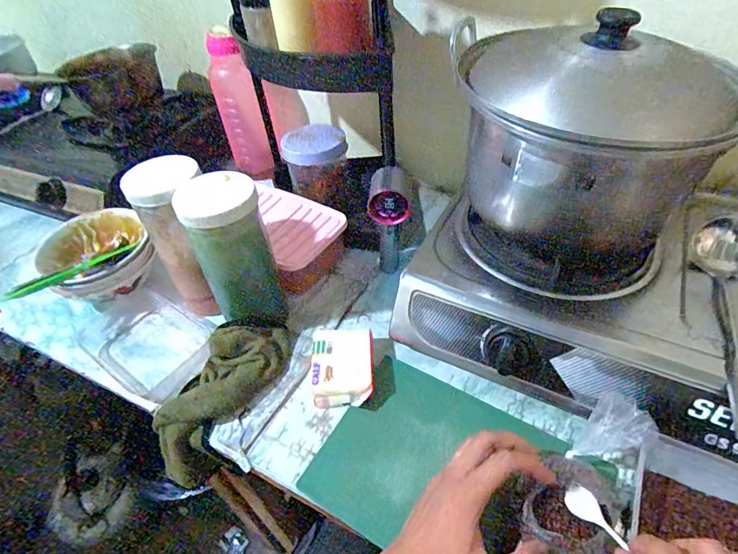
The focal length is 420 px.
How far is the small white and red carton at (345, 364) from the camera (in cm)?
51.3
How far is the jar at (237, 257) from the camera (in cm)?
51.6
